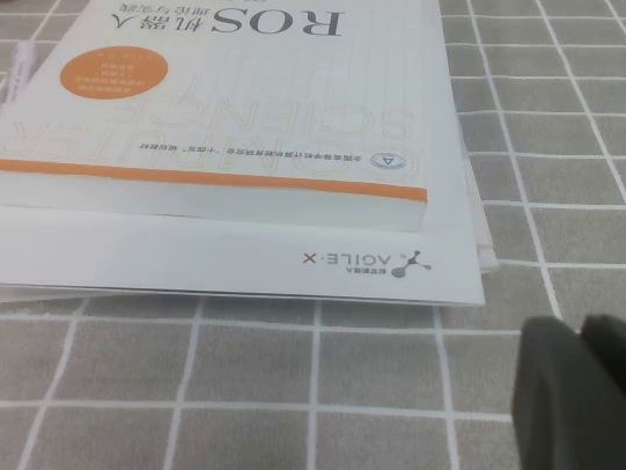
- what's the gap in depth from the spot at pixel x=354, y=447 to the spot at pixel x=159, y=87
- ~9.9 cm
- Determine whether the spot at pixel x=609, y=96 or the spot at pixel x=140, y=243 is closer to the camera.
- the spot at pixel x=140, y=243
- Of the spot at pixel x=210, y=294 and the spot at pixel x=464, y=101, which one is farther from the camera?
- the spot at pixel x=464, y=101
